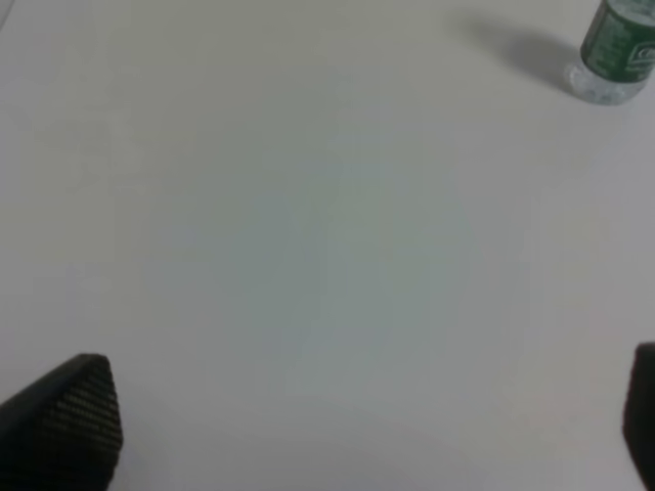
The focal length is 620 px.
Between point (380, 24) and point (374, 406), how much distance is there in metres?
0.349

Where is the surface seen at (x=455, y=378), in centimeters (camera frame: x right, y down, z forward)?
(6.4, 6.8, 32.4)

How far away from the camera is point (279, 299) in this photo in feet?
1.144

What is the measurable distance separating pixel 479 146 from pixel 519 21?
6.84 inches

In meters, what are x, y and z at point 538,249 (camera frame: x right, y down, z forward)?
(0.126, 0.000, 0.383)

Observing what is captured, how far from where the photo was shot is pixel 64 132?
1.390ft

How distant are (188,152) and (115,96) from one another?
0.267 feet

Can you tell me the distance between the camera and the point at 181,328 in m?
0.333

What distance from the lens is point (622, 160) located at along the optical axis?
439 mm

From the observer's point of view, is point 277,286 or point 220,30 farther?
point 220,30

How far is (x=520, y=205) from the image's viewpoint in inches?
15.96

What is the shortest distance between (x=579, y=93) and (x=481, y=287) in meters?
0.212

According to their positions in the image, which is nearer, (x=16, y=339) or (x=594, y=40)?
(x=16, y=339)

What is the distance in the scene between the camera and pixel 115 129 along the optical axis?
429mm

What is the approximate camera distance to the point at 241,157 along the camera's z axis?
0.419 meters

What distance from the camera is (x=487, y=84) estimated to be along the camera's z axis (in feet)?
1.594

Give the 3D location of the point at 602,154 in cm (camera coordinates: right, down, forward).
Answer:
(18.9, -6.6, 44.1)

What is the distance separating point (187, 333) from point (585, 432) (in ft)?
0.684

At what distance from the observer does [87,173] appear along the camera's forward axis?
401mm

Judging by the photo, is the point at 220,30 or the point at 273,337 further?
the point at 220,30

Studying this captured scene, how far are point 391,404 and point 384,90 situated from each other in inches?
10.08
